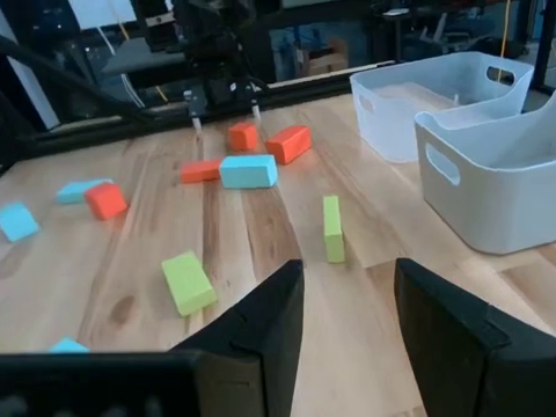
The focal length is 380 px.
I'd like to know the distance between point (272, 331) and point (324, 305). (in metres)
0.228

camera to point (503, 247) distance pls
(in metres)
0.279

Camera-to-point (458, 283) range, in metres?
0.274

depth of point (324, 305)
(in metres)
0.284

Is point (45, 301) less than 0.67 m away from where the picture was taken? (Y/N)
Y

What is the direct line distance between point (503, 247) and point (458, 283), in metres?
0.048

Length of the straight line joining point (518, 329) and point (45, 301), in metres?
0.380

